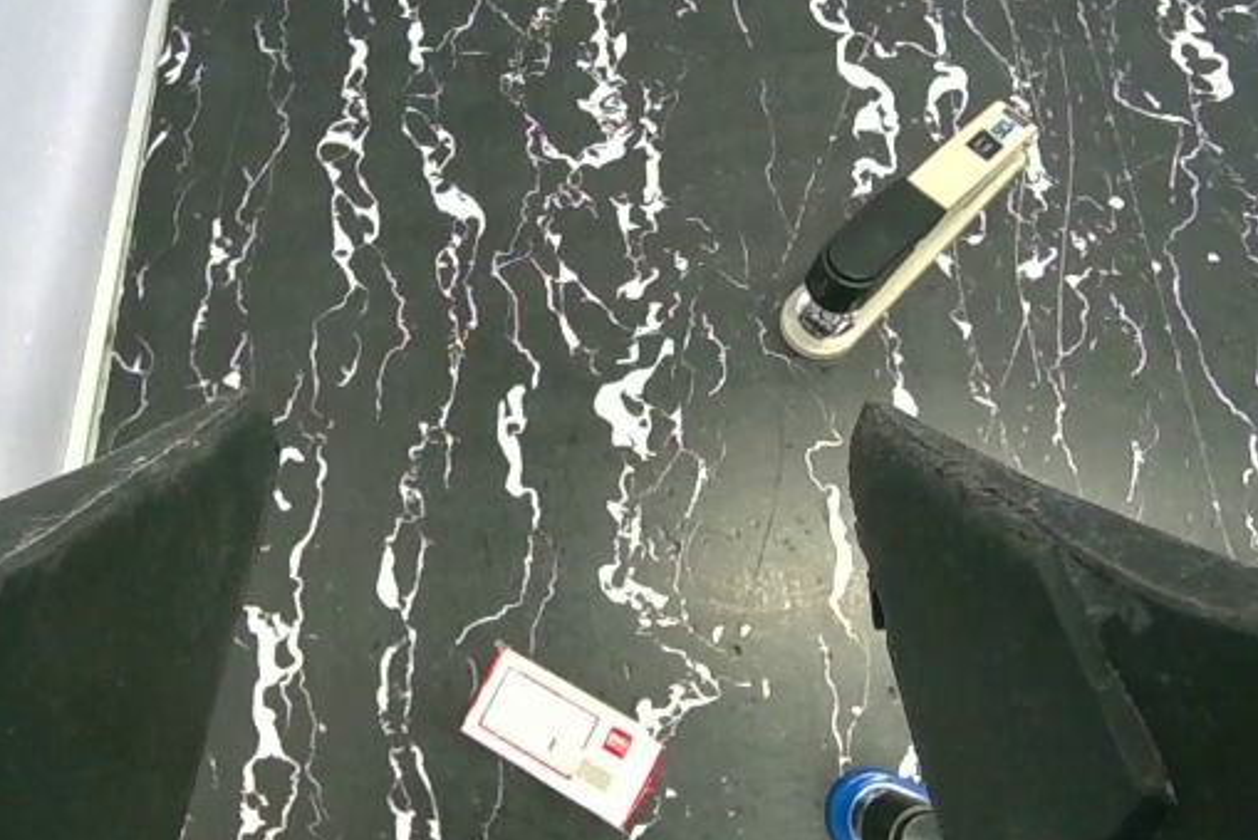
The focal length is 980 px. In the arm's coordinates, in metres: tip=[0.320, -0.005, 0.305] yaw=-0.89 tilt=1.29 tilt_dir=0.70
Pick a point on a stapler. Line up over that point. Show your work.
Stapler: at (880, 251)
Going straight down, the gripper lands at: (616, 618)
Gap right in the image ≈ 0.114 m
Gap up in the image ≈ 0.137 m
Image right, in the arm's axes = (cos(yaw), sin(yaw)) = (cos(-0.89), sin(-0.89)) = (0.629, -0.777)
Image up, in the arm's axes = (-sin(yaw), cos(yaw)) = (0.777, 0.629)
Move = gap right × image right + gap up × image up = 0.114 × (0.629, -0.777) + 0.137 × (0.777, 0.629) = (0.178, -0.002) m
Target = tip + move = (0.320, -0.005) + (0.178, -0.002) = (0.498, -0.007) m
Length of the move = √(0.178² + (-0.002)²) = 0.178 m
Lined up before the move (within 0.02 m)? 0.178 ≥ 0.02, so no
